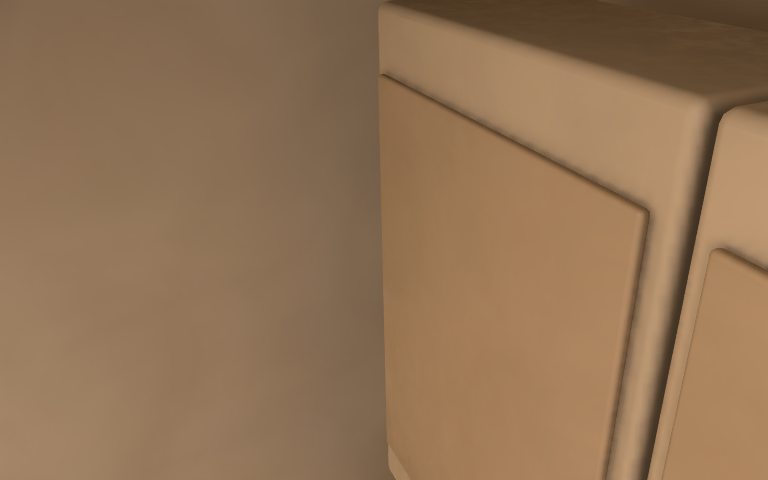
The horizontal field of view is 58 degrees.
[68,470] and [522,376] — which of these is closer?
[522,376]

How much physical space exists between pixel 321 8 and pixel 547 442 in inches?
34.26

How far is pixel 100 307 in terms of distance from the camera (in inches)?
52.74

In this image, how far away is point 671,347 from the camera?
62.0 cm

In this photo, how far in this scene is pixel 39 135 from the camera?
1173 mm

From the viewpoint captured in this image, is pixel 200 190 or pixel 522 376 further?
pixel 200 190

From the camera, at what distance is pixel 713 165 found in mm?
516

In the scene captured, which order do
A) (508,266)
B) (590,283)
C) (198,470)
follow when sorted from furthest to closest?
1. (198,470)
2. (508,266)
3. (590,283)

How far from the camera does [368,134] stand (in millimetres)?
1421

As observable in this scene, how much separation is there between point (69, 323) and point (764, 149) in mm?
1232

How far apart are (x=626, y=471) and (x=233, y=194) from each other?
0.912m

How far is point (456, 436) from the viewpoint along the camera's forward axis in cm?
103.1

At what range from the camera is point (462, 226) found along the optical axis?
34.62 inches

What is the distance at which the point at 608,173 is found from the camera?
623mm

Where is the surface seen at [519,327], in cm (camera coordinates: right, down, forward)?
(15.5, 10.0, 79.8)

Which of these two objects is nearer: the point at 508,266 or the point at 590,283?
the point at 590,283

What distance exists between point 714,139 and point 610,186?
10.7 centimetres

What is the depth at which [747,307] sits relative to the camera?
1.629 feet

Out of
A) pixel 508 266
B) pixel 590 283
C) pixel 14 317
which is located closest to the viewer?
pixel 590 283

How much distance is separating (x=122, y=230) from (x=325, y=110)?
1.463 feet

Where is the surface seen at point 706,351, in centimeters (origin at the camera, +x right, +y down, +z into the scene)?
(25.1, 8.7, 54.1)

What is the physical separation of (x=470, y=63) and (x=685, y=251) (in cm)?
34.9

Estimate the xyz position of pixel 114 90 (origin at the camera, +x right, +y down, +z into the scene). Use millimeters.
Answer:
(-462, -256, 1191)
